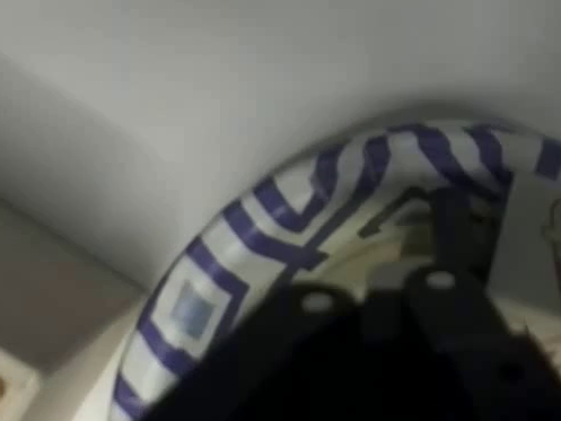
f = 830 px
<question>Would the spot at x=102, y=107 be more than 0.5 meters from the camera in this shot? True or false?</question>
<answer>False</answer>
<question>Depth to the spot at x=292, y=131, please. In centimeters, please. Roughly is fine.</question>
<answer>21 centimeters</answer>
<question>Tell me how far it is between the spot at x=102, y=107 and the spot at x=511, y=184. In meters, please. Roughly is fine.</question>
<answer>0.11 meters</answer>
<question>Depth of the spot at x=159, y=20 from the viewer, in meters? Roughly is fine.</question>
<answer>0.21 meters</answer>
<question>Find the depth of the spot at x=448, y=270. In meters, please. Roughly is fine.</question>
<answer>0.13 meters</answer>
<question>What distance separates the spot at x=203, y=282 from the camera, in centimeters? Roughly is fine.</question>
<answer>17 centimeters</answer>
